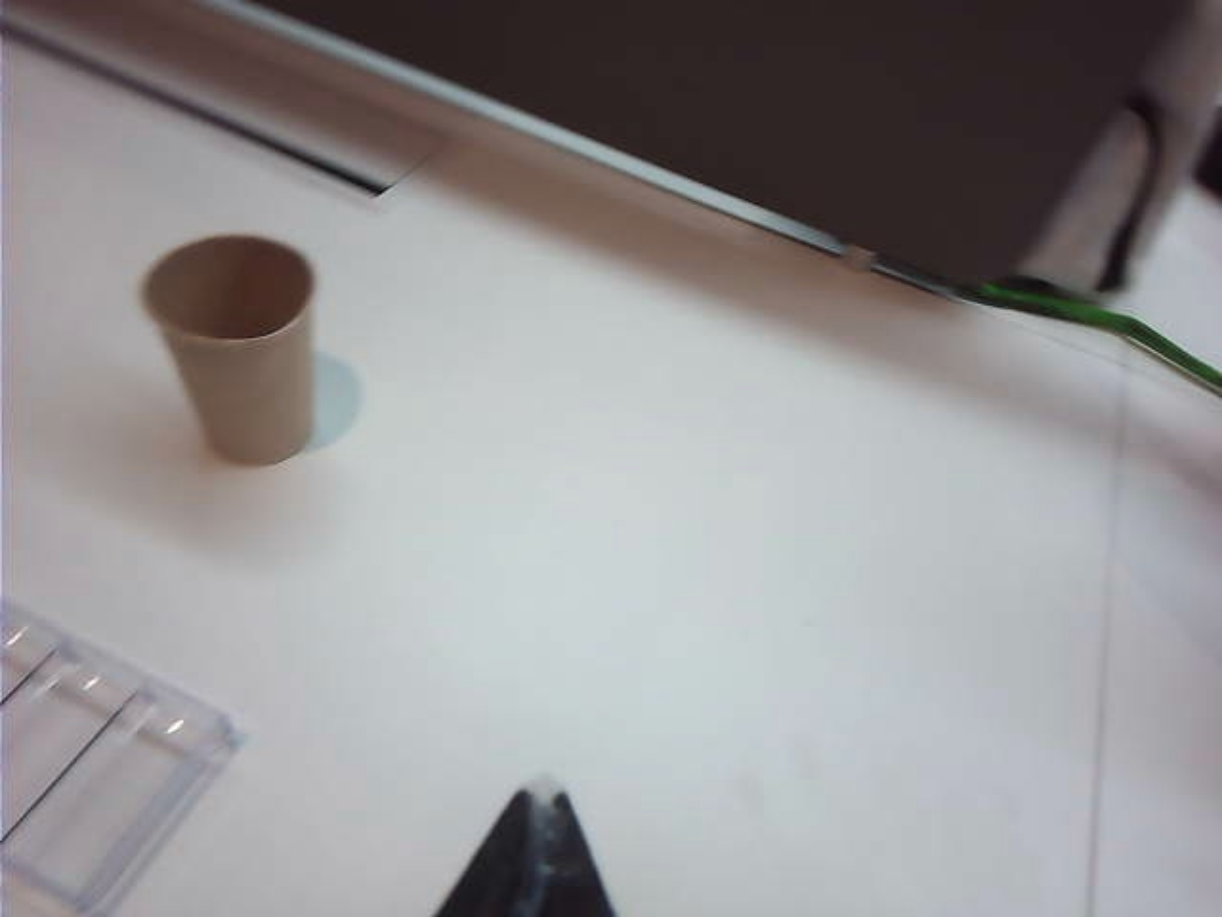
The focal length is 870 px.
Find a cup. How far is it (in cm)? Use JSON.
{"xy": [235, 344], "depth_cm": 36.5}
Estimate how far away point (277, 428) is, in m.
0.421
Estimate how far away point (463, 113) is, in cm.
69.2
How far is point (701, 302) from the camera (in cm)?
58.3
